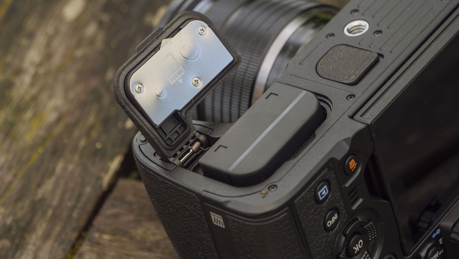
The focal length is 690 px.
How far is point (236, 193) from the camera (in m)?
0.20
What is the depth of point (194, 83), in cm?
22.3
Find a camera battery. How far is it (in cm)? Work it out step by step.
Position in the image: (264, 136)
Opposite edges: (213, 177), (315, 95)
Size in the image = √((315 - 213)² + (177 - 95)²) = 131 px
True size ≈ 3.9 cm
Distance from the camera = focal length × true size / size in the image = 690 × 3.9 / 131 = 20.5 cm
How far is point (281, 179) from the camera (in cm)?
19.9
